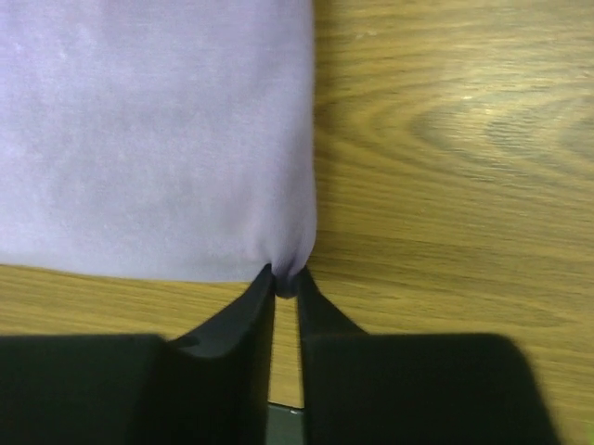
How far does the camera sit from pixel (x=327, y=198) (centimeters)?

12.7 centimeters.

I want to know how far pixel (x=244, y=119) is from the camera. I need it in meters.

0.107 meters.

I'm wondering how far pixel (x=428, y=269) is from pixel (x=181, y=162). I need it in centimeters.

9.7 centimeters.

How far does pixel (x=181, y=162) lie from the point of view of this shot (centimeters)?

11.9 centimeters.

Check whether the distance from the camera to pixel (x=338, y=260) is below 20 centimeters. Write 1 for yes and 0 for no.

1

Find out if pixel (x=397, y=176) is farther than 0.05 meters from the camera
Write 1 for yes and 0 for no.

1

